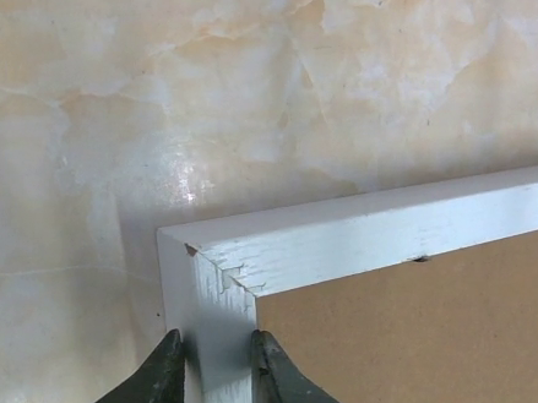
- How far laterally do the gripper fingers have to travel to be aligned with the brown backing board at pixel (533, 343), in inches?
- 5.0 inches to the right
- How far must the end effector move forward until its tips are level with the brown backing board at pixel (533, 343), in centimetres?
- 3.6 centimetres
